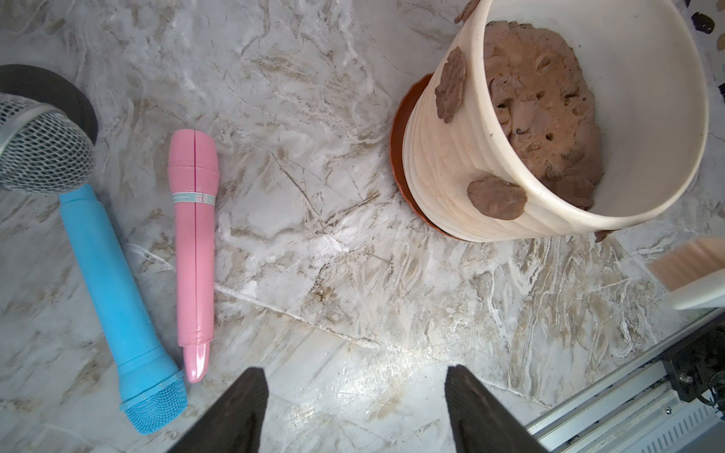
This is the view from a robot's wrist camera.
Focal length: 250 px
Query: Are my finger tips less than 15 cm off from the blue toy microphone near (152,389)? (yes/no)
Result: no
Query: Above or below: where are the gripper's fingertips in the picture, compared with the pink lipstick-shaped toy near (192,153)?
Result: below
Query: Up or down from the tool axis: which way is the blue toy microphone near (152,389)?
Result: down
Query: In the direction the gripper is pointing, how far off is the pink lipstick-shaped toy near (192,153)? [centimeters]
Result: 19.5
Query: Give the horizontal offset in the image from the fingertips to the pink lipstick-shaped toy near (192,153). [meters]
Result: 0.162 to the left
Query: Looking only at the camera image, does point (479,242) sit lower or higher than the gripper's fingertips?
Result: higher
